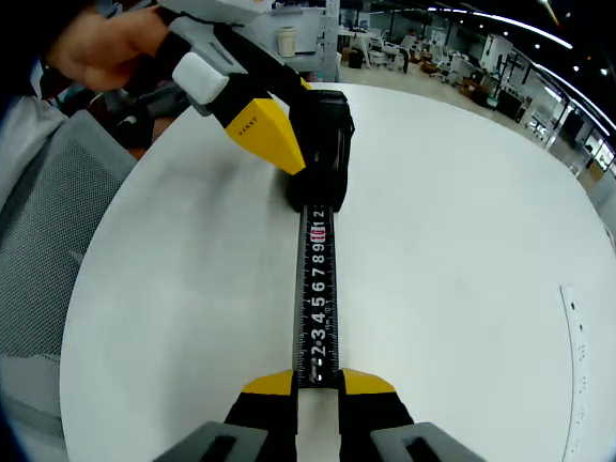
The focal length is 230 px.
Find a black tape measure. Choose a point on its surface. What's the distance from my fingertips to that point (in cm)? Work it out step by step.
Where the fingertips would meet: pixel (328, 367), depth ≈ 12.5 cm
Black tape measure: pixel (316, 358), depth ≈ 11.6 cm
Ahead = object depth − fingertip depth = 11.6 − 12.5 = -0.9 cm
Right of the fingertips ≈ -0.7 cm
Down from the fingertips ≈ -1.0 cm
Distance = √(ahead² + right² + down²) = √((-0.9)² + (-0.7)² + (-1.0)²) = 1.5 cm
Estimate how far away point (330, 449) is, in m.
0.103
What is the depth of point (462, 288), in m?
0.155
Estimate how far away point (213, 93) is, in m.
0.081
